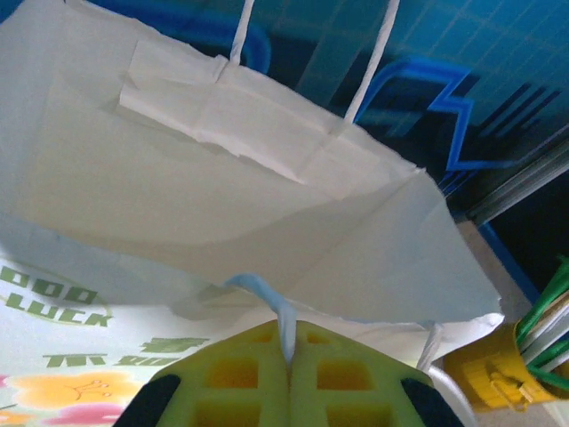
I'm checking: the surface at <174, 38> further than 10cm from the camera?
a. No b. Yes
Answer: b. Yes
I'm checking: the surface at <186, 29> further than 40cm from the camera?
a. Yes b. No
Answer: b. No
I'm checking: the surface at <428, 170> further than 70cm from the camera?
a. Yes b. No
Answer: b. No
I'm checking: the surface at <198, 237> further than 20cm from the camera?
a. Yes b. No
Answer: a. Yes
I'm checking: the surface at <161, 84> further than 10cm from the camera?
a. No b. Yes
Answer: b. Yes
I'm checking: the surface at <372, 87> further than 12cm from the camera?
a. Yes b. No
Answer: a. Yes
